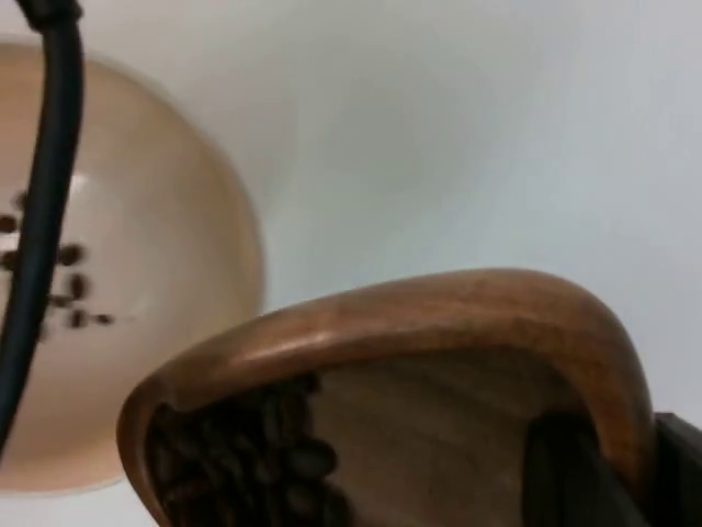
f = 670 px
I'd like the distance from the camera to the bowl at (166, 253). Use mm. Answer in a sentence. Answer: The distance from the camera to the bowl at (166, 253) is 329mm.
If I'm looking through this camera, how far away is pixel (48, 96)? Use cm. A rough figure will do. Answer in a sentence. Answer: From where the picture was taken, pixel (48, 96) is about 10cm away.
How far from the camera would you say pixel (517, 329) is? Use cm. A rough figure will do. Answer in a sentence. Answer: Along the camera's viewing axis, pixel (517, 329) is 10cm out.
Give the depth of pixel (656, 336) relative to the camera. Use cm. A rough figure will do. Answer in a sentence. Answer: Along the camera's viewing axis, pixel (656, 336) is 38cm out.
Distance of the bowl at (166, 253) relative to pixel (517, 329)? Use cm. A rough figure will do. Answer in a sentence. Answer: The vector from pixel (517, 329) to the bowl at (166, 253) has a length of 26cm.
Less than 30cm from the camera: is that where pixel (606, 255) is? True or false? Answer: False
